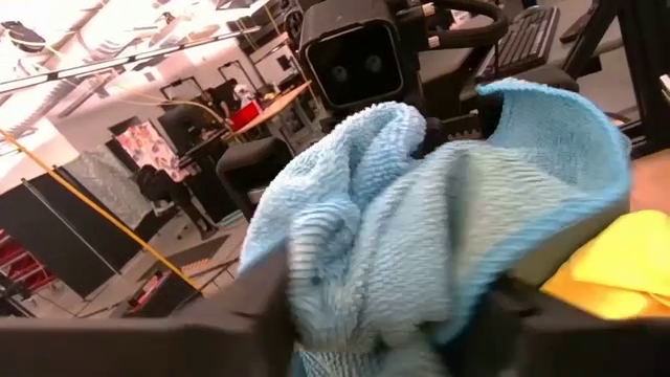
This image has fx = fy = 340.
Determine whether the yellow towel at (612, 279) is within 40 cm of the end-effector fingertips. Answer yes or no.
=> Yes.
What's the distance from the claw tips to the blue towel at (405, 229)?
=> Distance is 2.9 cm.
